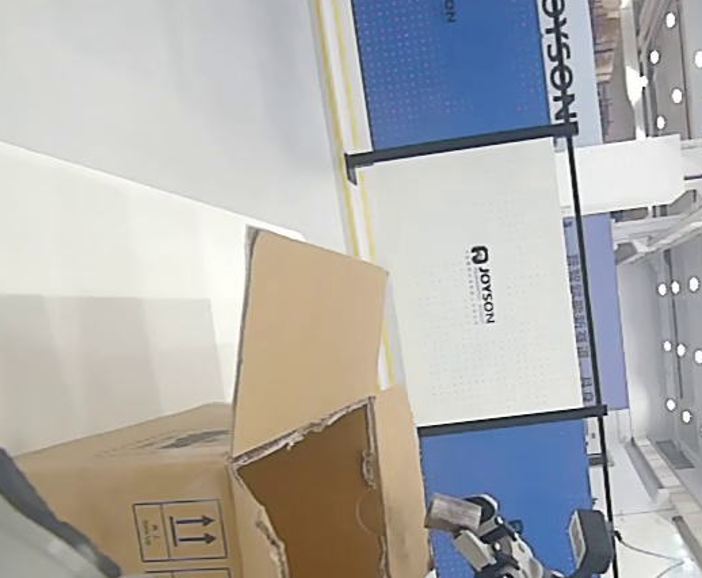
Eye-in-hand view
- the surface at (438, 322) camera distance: 3.3 meters
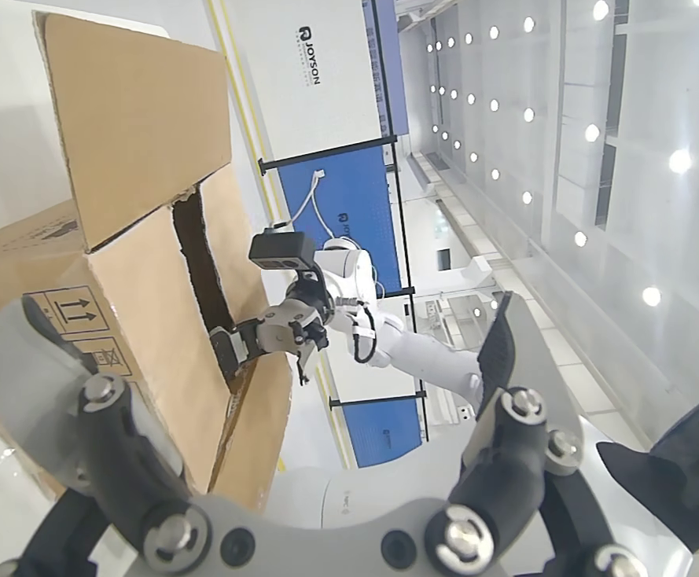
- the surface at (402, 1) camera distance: 5.8 meters
